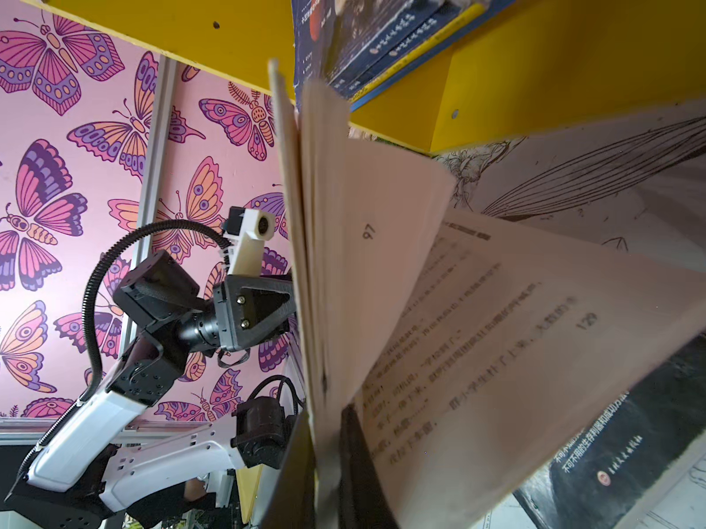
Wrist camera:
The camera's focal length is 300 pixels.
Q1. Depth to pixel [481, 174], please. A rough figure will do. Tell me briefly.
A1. About 0.32 metres.

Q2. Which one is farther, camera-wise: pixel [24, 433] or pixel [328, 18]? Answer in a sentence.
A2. It would be pixel [24, 433].

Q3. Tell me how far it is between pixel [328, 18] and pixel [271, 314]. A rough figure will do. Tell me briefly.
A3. Looks like 0.23 metres.

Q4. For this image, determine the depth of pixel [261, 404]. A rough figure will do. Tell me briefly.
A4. Maybe 0.48 metres.

